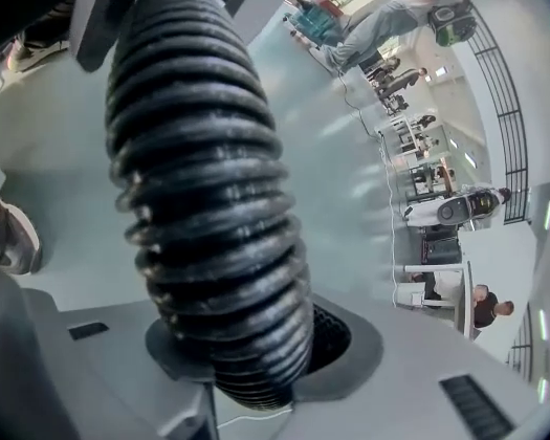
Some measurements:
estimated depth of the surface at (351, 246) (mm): 741
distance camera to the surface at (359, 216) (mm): 836
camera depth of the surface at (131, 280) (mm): 245
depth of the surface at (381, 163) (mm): 1370
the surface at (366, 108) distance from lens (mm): 1527
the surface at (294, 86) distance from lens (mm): 651
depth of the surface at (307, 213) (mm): 563
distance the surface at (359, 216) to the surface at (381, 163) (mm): 963
